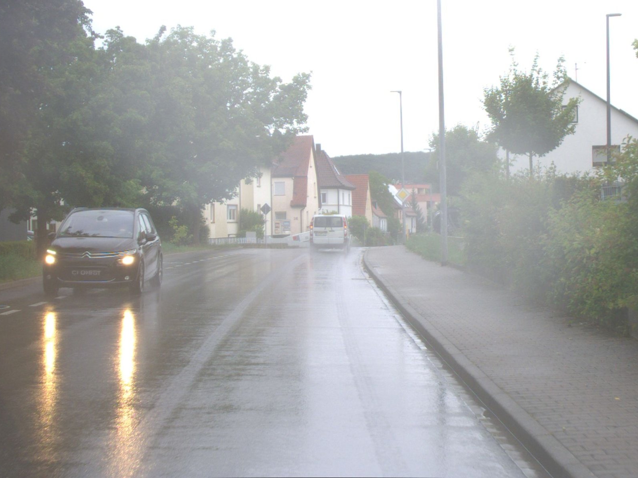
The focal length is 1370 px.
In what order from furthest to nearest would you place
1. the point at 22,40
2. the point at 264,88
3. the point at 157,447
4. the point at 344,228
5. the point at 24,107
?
the point at 264,88
the point at 344,228
the point at 24,107
the point at 22,40
the point at 157,447

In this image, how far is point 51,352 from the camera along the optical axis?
35164 millimetres

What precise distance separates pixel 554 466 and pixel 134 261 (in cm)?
1810

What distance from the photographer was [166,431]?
9.48 metres

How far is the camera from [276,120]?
6615 cm

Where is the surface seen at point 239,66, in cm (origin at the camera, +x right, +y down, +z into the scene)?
(-395, -850, 6750)

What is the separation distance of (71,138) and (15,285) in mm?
11905

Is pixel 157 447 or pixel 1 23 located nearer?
pixel 157 447

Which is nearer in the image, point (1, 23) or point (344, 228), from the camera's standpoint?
point (1, 23)

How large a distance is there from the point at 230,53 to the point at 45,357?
35.0 meters

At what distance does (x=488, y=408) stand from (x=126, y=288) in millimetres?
16390

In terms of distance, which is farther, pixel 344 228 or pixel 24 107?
pixel 344 228

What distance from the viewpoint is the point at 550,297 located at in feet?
67.3

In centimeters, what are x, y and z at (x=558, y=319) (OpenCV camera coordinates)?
(306, 103, 1748)

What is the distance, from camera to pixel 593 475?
7.50 m

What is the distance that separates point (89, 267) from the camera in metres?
25.1

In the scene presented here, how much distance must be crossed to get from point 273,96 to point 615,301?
5318 centimetres

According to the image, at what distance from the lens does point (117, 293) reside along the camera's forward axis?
25.2 metres

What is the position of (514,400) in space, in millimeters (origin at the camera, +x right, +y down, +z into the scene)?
(1507, 1240, 10559)

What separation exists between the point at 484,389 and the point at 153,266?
14810 millimetres

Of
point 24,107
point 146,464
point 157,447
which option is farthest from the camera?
point 24,107

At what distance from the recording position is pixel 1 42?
2467cm

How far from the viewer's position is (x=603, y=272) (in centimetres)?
1569
